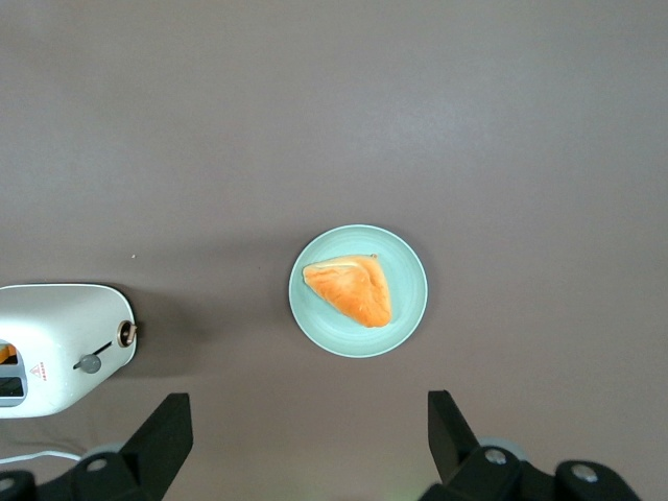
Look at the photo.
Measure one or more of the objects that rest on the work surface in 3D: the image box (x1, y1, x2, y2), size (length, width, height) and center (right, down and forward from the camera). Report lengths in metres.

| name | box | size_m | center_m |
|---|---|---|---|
| light blue plate | [289, 224, 428, 358] | [0.198, 0.195, 0.019] | [0.036, 0.061, 0.599] |

